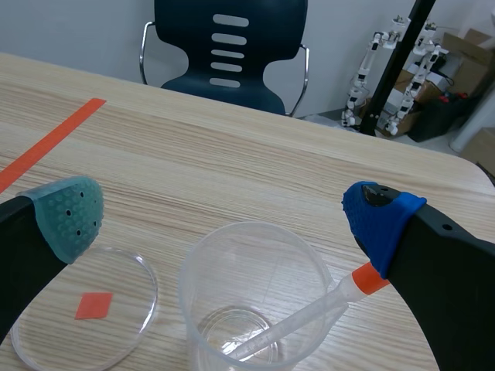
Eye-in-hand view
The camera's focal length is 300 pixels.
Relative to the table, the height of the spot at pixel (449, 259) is 17.8 cm.
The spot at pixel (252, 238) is 8.5 cm above the table.
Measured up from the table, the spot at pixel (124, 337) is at 0.0 cm.
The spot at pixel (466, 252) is 18.3 cm above the table.
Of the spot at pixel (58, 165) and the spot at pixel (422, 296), the spot at pixel (422, 296) is higher.
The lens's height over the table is 23.1 cm.
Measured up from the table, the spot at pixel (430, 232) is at 17.7 cm.
